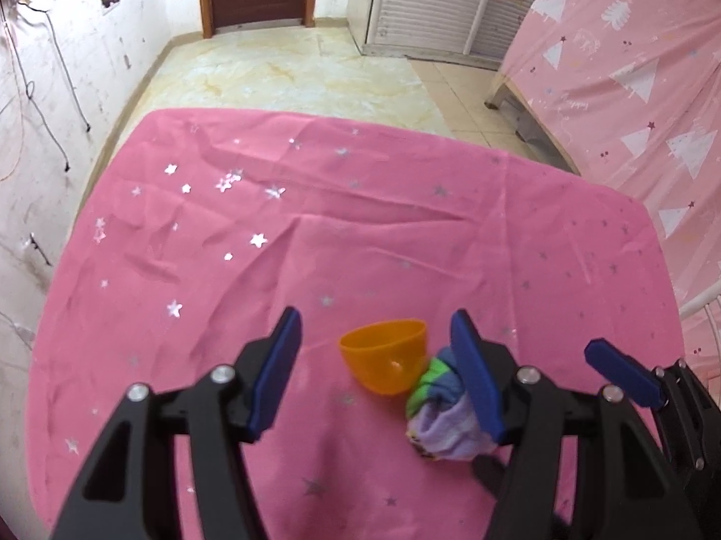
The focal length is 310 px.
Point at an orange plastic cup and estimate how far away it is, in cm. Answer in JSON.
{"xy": [386, 357], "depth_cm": 12.4}
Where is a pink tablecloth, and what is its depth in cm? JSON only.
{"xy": [321, 208], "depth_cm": 20.0}
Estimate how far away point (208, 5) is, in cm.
153.2
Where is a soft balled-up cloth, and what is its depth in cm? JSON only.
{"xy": [445, 422], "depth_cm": 11.1}
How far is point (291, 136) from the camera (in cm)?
22.8
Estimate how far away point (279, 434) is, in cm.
12.7
